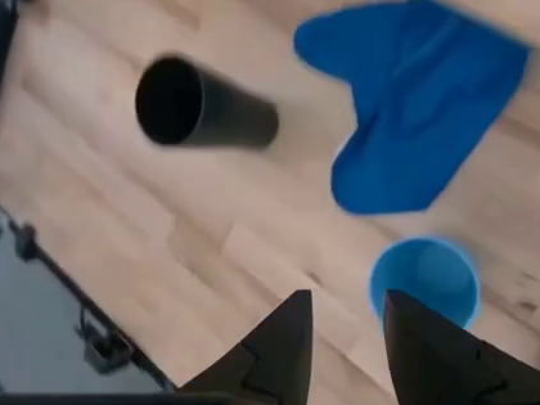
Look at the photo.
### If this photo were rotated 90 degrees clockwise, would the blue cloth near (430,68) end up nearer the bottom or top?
bottom

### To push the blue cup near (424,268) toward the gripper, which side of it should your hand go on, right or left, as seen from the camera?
right

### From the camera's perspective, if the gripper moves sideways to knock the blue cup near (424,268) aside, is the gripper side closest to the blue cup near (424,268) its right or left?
right

